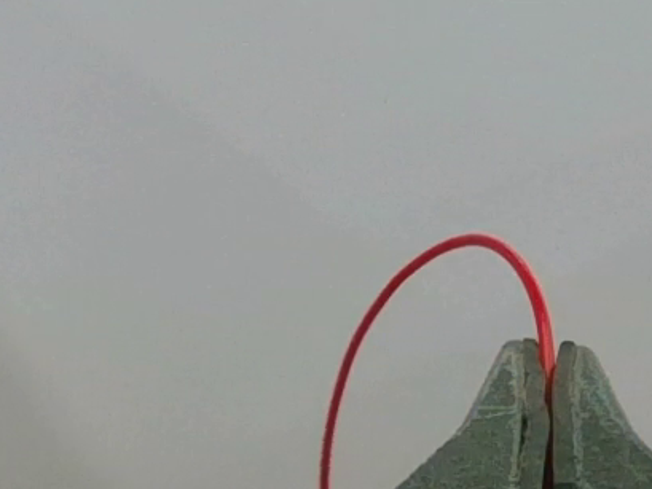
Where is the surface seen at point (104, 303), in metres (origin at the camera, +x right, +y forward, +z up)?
(-0.140, 0.734, -0.039)

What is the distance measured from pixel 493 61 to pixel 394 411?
26.8 cm

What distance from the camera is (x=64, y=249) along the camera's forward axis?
72.4 centimetres

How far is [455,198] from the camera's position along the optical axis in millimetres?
751

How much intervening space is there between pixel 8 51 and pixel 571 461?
0.65 meters

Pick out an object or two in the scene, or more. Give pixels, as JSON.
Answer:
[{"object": "red cable", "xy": [463, 241]}]

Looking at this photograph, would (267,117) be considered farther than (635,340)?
No

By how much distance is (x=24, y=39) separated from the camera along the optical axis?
2.286 ft

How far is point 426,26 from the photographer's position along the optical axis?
727mm

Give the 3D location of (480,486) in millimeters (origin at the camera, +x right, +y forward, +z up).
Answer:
(14, 93, -22)

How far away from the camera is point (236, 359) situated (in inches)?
29.68

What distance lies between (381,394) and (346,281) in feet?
0.30

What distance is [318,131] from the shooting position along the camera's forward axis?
0.73 metres

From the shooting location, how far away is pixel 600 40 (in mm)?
744

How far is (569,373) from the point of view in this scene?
12.6cm

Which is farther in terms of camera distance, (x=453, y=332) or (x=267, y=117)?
(x=453, y=332)

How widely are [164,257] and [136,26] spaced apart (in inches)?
5.98
